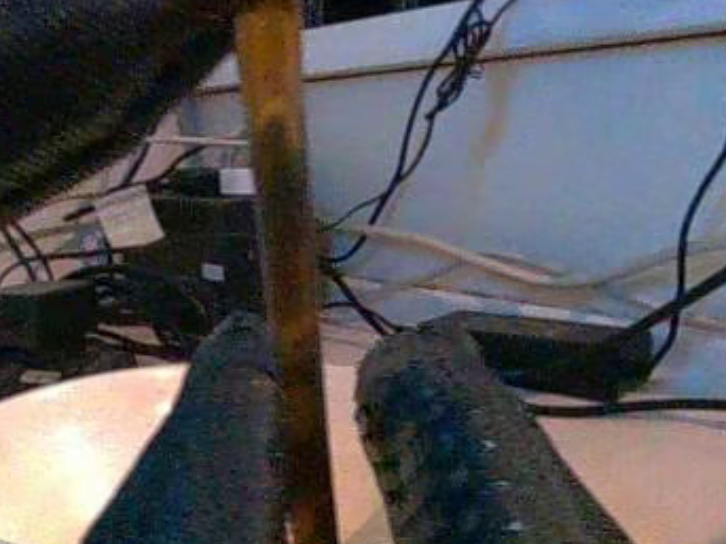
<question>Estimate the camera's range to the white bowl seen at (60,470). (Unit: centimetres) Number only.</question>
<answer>26</answer>
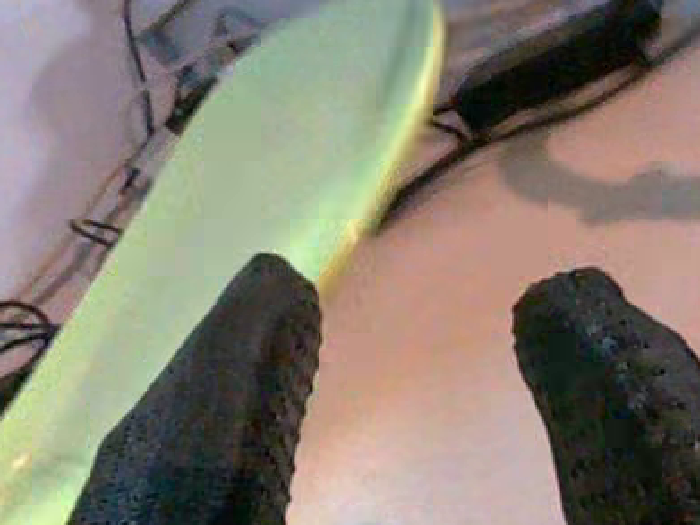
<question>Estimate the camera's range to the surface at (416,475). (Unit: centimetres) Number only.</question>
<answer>24</answer>
